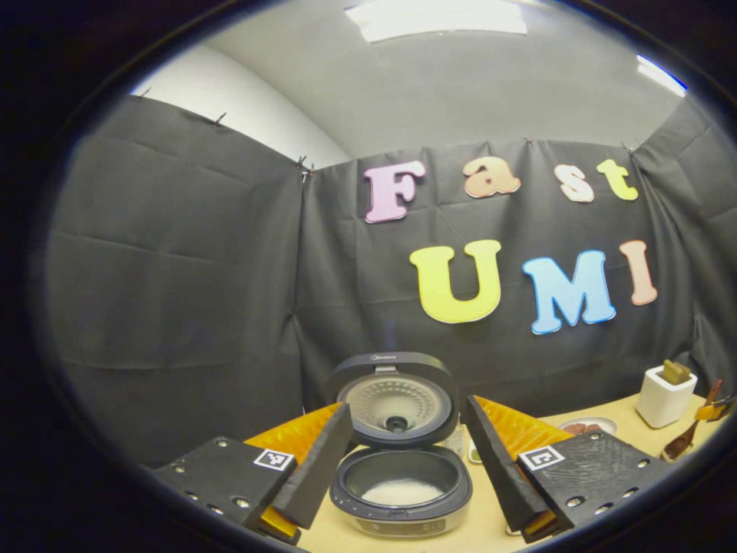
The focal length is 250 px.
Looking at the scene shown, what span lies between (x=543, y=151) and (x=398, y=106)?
6.104 ft

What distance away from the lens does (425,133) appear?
2.383 m

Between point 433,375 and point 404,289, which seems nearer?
point 433,375

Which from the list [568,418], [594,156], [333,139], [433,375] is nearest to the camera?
[433,375]

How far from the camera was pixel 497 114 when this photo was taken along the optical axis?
1758 mm

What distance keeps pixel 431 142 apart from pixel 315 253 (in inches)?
96.24

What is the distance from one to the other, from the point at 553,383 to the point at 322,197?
145.1 centimetres

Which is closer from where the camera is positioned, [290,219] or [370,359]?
[370,359]

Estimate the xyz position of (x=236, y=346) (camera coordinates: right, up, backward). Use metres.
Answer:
(-0.506, -0.286, -0.788)

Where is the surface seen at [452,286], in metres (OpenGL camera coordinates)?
(0.307, -0.044, -0.856)

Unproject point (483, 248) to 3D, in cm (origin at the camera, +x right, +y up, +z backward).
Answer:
(42.5, 12.1, -83.4)

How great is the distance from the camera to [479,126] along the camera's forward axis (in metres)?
2.041

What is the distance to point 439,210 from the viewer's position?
3.170 feet

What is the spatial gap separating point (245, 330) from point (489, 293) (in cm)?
92.5

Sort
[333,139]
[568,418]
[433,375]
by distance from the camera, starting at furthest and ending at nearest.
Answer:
[333,139] → [568,418] → [433,375]

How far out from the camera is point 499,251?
82.4cm

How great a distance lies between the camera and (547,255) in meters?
0.743

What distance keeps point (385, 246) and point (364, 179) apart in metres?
0.467

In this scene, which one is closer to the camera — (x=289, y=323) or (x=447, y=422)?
(x=447, y=422)

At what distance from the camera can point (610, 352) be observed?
1.754 feet

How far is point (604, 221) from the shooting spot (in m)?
0.652

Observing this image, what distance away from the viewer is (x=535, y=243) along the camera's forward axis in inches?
30.49

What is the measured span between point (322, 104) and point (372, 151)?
43.49 inches
